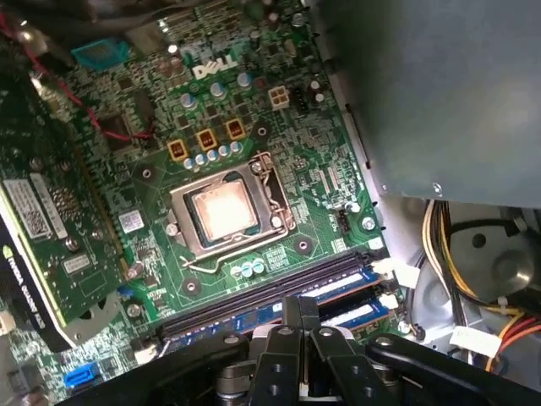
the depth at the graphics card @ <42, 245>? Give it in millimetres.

Approximately 141 millimetres.

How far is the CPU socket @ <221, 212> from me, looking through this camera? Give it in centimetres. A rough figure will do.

Approximately 20 centimetres.

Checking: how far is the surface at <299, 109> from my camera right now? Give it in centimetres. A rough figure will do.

Approximately 20 centimetres.

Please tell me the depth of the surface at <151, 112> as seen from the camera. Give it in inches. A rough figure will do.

Approximately 8 inches.

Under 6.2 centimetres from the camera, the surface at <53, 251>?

No.

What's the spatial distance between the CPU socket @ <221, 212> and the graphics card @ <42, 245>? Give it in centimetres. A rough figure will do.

Approximately 9 centimetres.

